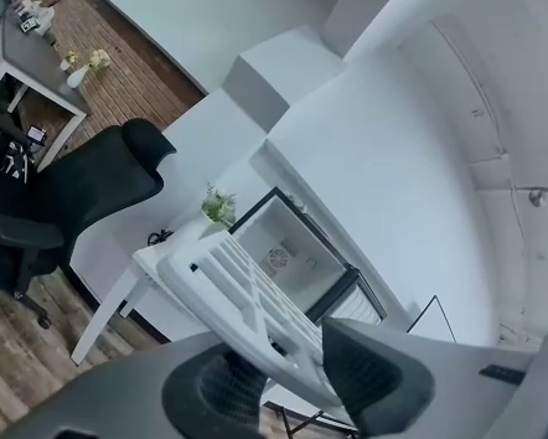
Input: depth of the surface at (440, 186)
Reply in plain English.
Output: 1.25 m, roughly.
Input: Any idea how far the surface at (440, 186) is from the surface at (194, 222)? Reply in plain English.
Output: It comes to 1.85 m.
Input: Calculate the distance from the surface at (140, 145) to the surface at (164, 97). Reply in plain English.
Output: Approximately 0.55 m.
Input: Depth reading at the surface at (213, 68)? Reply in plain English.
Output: The surface at (213, 68) sits about 0.95 m away.
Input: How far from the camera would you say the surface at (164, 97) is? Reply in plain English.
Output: Somewhere near 1.02 m.
